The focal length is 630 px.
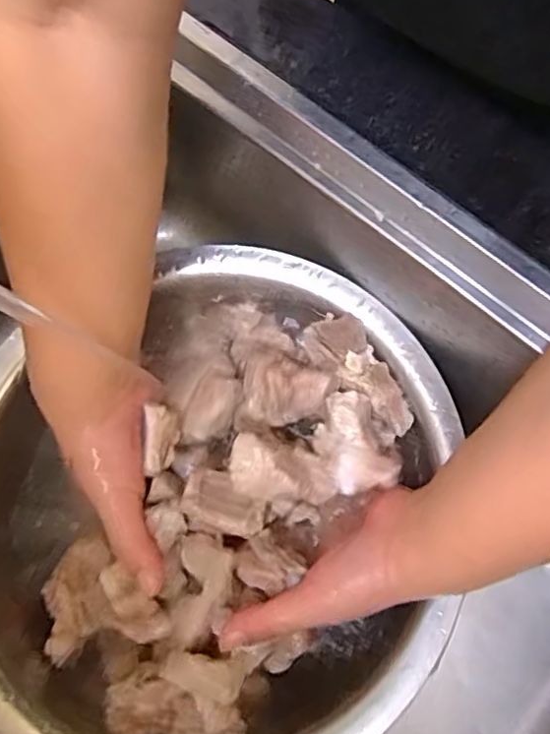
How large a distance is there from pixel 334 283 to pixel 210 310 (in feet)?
0.30

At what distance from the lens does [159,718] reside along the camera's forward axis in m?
0.35

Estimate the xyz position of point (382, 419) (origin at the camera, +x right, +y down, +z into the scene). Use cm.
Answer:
(6.7, 3.2, 38.7)

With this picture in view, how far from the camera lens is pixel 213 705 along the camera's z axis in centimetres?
34.5

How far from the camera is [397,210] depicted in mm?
324

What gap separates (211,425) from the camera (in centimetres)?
38.8

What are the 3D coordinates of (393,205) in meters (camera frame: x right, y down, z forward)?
(0.063, -0.086, 0.324)

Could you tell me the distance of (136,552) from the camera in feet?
1.19

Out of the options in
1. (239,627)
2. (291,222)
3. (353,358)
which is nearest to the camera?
(239,627)

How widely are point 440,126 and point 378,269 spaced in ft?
0.29

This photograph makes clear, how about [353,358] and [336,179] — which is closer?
[336,179]

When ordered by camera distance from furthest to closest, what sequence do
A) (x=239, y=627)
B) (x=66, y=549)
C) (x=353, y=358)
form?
1. (x=66, y=549)
2. (x=353, y=358)
3. (x=239, y=627)

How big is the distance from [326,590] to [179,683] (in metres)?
0.09

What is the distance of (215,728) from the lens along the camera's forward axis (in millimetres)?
343

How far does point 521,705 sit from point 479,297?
272mm

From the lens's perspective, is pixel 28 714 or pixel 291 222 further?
pixel 291 222

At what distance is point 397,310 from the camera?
14.99 inches

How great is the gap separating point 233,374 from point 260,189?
1.436 feet

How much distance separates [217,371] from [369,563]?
0.496ft

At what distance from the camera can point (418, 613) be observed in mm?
359

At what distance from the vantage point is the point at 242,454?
0.35 metres

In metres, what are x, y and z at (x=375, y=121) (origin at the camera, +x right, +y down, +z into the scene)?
(0.056, -0.137, 0.337)

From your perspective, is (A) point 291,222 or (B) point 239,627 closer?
(B) point 239,627
